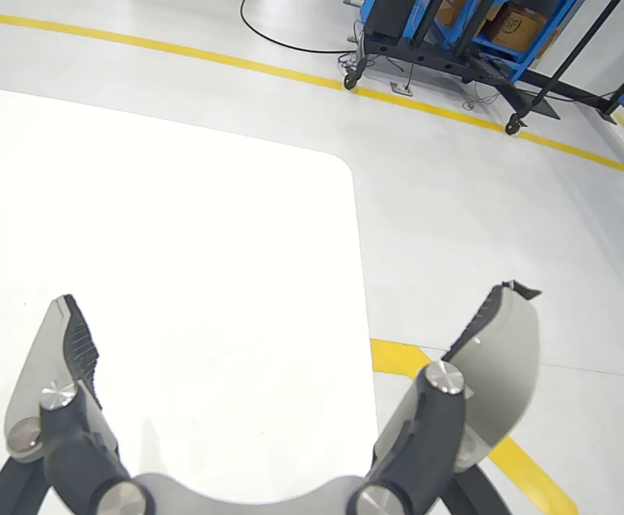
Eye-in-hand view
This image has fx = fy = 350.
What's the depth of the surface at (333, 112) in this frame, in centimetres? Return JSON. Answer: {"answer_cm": 167.6}
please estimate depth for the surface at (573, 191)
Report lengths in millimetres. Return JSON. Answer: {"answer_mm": 1897}
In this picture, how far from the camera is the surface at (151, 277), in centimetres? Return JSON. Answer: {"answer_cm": 27.5}
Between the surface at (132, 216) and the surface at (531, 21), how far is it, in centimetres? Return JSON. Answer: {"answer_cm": 293.2}
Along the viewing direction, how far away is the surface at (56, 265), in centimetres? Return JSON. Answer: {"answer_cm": 25.4}
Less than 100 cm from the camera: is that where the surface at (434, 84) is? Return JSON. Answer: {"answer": false}
